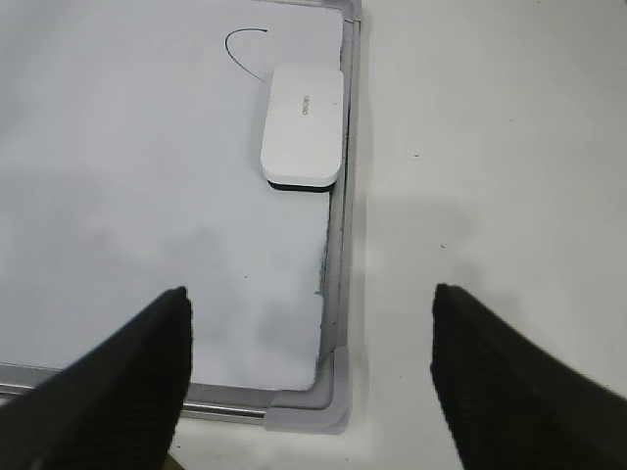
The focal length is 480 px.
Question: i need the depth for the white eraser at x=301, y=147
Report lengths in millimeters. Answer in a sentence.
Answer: In this image, the depth of the white eraser at x=301, y=147 is roughly 368 mm.

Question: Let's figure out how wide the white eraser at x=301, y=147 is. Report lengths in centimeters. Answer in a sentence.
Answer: The real-world width of the white eraser at x=301, y=147 is close to 6.1 cm.

